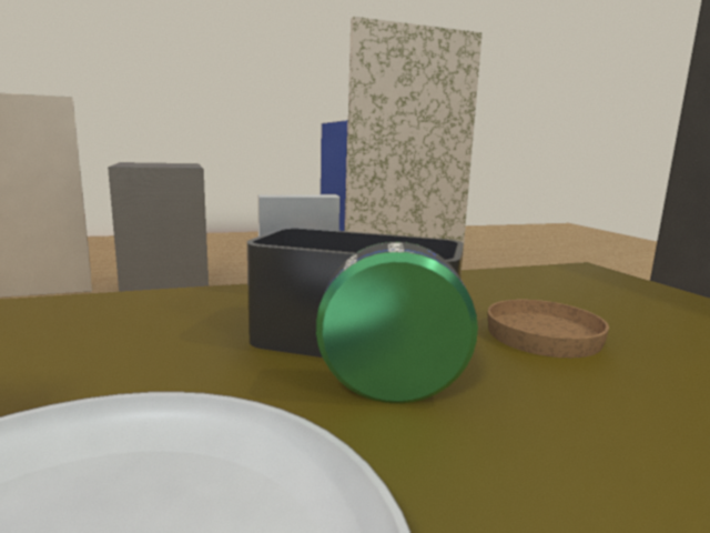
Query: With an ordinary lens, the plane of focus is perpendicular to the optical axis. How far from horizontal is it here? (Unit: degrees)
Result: 76
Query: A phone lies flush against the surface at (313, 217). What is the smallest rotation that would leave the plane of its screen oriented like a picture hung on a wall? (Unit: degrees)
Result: 0
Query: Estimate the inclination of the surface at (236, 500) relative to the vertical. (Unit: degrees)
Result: 90
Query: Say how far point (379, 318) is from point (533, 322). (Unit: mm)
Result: 190
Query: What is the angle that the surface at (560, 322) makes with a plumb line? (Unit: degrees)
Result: 88
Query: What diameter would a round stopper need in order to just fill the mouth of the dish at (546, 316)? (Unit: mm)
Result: 82
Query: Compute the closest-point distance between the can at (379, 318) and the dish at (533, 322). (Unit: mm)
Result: 76
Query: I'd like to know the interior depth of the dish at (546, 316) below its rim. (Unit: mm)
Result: 11
